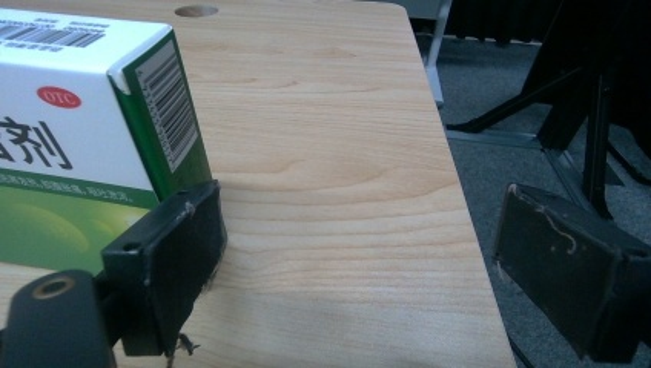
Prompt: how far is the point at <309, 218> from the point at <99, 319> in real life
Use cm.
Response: 11.7

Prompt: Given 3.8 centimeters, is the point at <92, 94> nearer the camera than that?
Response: No

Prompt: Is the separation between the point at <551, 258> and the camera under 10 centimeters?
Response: Yes

